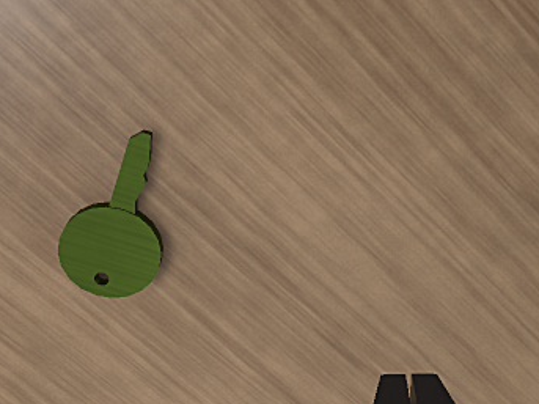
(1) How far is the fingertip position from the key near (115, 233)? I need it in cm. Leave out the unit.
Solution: 11.0
